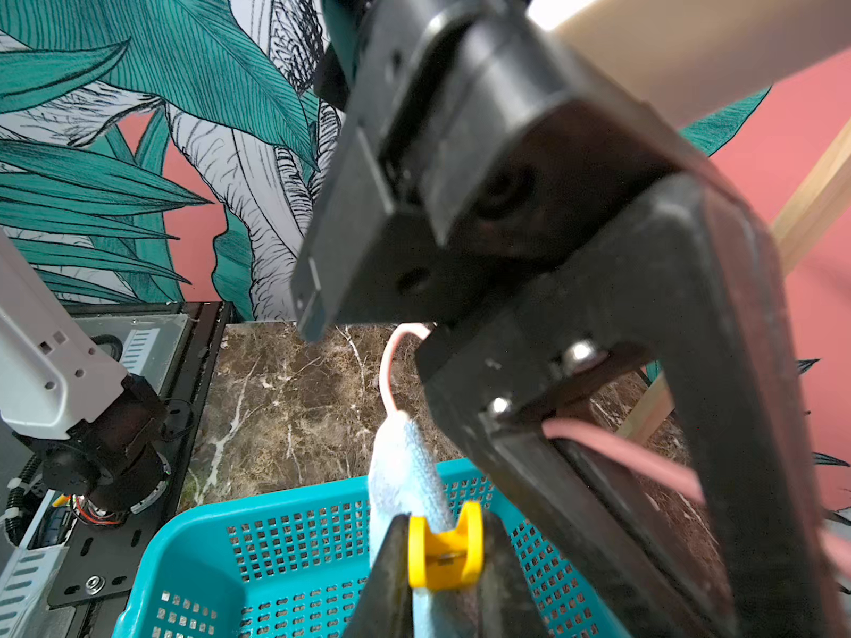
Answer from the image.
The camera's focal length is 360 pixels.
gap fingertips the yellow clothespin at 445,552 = 12mm
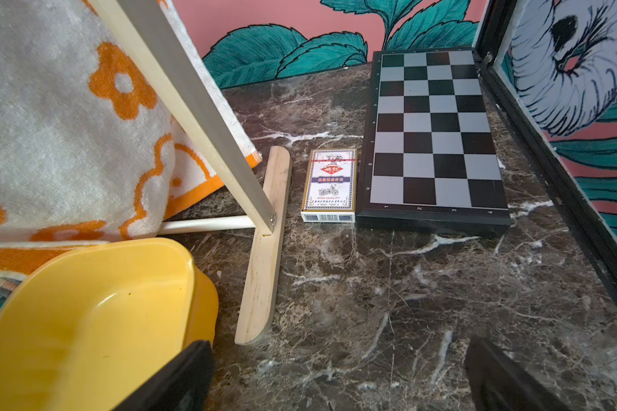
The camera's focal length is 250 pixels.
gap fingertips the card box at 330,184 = 207mm
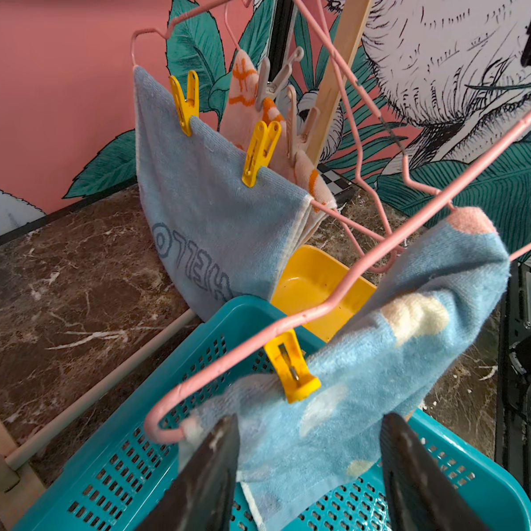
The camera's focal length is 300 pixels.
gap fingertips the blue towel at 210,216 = 277mm
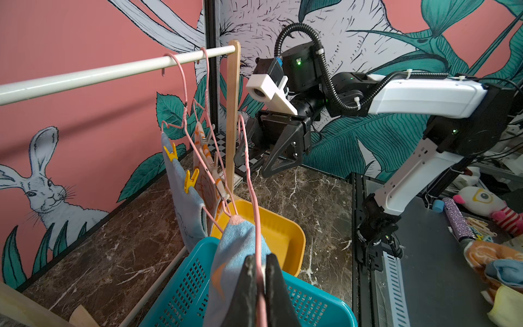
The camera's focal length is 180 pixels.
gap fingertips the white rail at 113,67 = 250mm
